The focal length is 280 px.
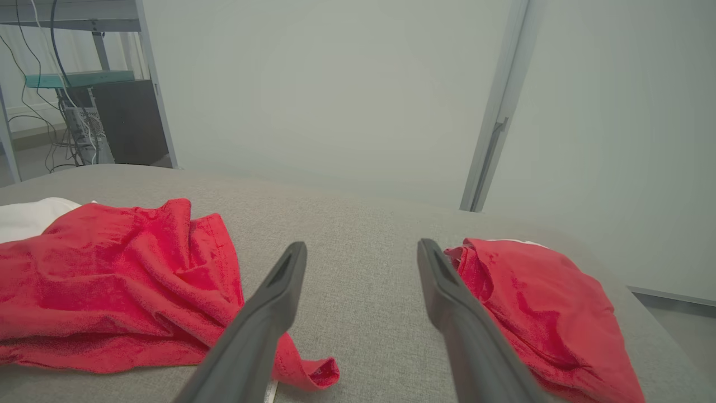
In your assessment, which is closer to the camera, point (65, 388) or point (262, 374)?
point (262, 374)

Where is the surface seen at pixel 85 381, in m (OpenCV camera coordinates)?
(-0.206, 0.119, 0.200)

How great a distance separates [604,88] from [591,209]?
1.015 feet

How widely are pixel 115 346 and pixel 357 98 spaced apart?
710 millimetres

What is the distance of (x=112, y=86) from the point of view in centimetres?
137.5

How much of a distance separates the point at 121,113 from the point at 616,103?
208.0cm

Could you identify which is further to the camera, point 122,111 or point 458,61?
point 122,111

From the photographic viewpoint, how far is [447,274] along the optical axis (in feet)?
0.291

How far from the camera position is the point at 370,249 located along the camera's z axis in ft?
1.152

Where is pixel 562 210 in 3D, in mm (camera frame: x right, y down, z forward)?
(575, -41, 758)

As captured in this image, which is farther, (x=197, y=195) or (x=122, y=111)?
(x=122, y=111)

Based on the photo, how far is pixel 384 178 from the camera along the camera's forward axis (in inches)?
32.59

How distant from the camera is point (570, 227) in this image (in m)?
0.776

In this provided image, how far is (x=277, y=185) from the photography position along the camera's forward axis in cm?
53.3

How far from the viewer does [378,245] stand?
1.181 feet

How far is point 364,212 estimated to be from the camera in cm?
45.1

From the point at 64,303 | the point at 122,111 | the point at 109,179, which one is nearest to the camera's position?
the point at 64,303

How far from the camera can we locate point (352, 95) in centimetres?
73.9

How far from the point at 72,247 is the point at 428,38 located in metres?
0.749

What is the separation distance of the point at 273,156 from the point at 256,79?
0.221 metres

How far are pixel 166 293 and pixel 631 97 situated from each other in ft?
3.119

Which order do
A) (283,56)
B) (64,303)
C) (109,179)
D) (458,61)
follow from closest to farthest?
(64,303) < (109,179) < (458,61) < (283,56)

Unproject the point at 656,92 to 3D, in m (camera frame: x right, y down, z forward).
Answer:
(0.683, -0.302, 0.585)
